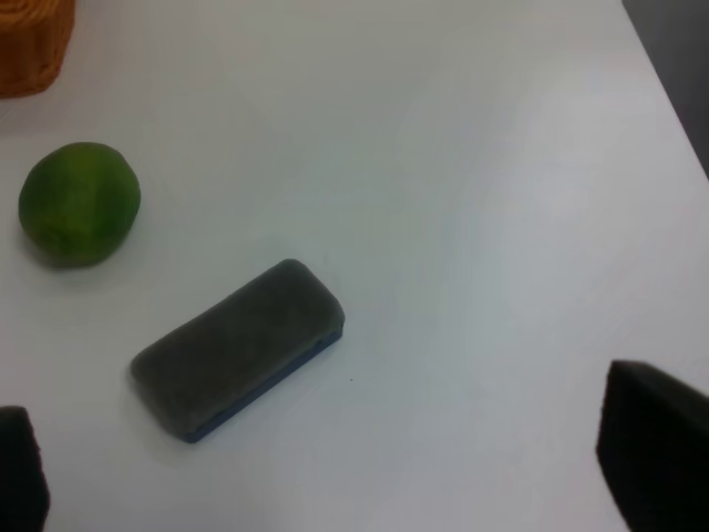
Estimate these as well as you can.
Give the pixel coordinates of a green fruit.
(78, 202)
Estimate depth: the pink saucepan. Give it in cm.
This image doesn't seem to have a pink saucepan in it.
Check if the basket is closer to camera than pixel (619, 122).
Yes.
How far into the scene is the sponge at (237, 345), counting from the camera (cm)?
30.6 cm.
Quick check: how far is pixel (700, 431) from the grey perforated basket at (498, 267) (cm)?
I can't find the grey perforated basket in this picture.
